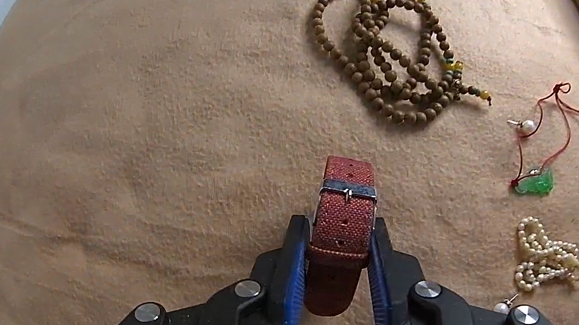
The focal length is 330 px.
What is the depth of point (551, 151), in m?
0.18
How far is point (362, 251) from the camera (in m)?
0.10
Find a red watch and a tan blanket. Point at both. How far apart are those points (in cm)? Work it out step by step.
Red watch: at (341, 234), depth ≈ 10.1 cm
Tan blanket: at (120, 73), depth ≈ 16.6 cm
Offset in the image plane ≈ 15.0 cm
Depth offset = 16.6 − 10.1 = 6.5 cm
Total distance = √(offset in the image plane² + depth offset²) = √(15.0² + 6.5²) = 16.3 cm
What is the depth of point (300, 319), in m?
0.14
